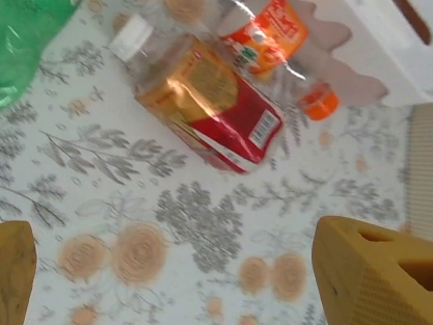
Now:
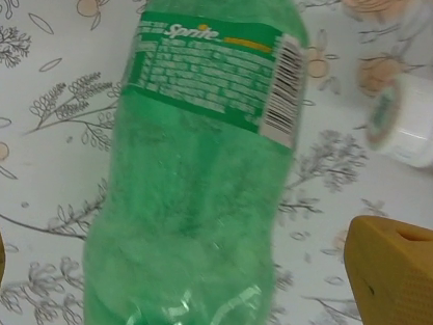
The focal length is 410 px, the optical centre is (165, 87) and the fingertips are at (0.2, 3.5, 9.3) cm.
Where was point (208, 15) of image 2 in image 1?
out of view
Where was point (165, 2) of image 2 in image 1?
out of view
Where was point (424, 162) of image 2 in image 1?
[127, 57]
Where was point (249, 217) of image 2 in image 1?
[42, 14]
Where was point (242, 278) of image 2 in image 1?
[24, 38]
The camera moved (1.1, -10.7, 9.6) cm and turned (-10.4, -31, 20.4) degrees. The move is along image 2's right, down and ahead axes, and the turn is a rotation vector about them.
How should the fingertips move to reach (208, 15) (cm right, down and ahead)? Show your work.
Match in image 1: out of view, so can't triangulate
Estimated depth ≈ 12.5 cm
Right of the camera = (x − centre x) × depth / focal length = (208 − 165) × 12.5 / 410 = 1.3 cm
Down from the camera = (y − centre y) × depth / focal length = (15 − 87) × 12.5 / 410 = -2.2 cm
Offset = (right, down, depth) − fingertips = (1.3, -2.2, 12.5) − (0.2, 3.5, 9.3) = (1.1, -5.7, 3.2) cm
Would the fingertips close on that exact spot? no
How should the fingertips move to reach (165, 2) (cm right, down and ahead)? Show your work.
Match in image 1: out of view, so can't triangulate
Estimated depth ≈ 13.3 cm
Right of the camera = (x − centre x) × depth / focal length = (165 − 165) × 13.3 / 410 = 0.0 cm
Down from the camera = (y − centre y) × depth / focal length = (2 − 87) × 13.3 / 410 = -2.8 cm
Offset = (right, down, depth) − fingertips = (0.0, -2.8, 13.3) − (0.2, 3.5, 9.3) = (-0.2, -6.3, 4.0) cm
Would the fingertips close on that exact spot? no
